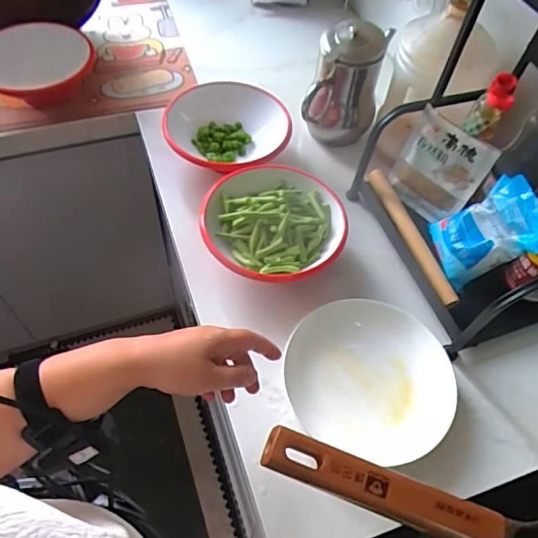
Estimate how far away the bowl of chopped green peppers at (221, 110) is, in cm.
78.0
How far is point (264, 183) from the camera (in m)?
0.656
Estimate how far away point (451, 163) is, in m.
0.680
